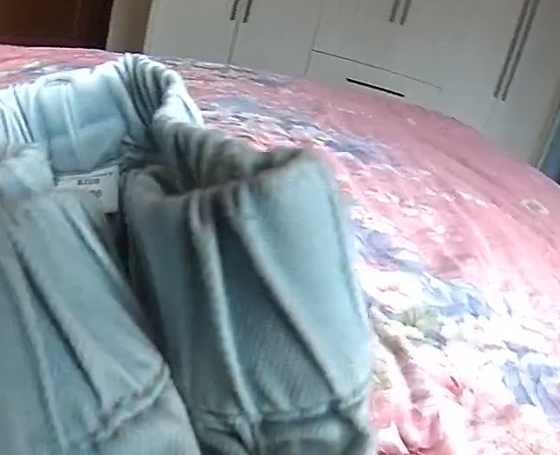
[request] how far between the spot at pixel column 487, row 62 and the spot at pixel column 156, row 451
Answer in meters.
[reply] 3.05 m
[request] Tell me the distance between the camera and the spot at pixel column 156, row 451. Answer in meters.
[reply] 0.06 m
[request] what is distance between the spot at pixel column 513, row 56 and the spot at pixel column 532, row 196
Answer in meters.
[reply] 2.08 m
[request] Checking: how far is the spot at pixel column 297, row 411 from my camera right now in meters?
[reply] 0.06 m
